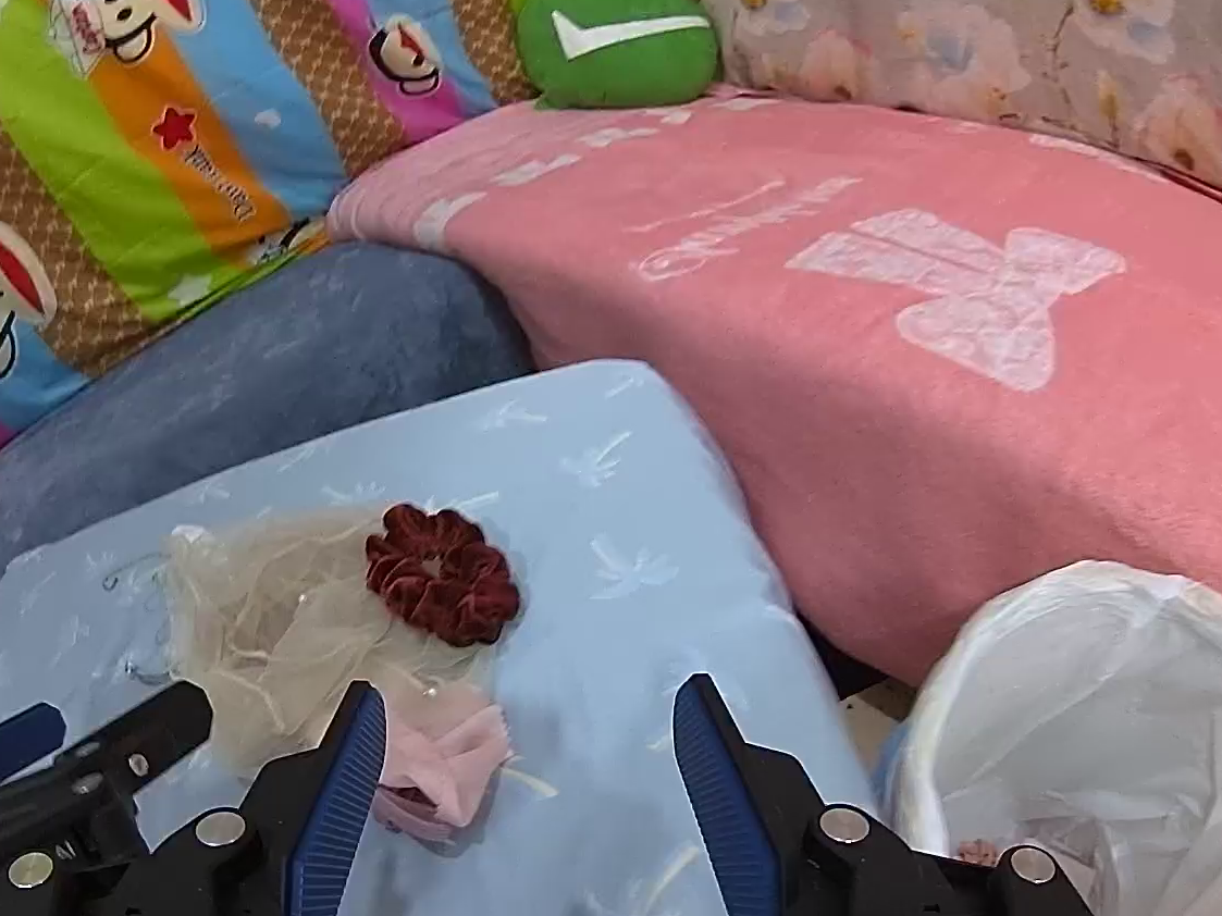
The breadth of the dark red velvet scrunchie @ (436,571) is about 7.5 centimetres.
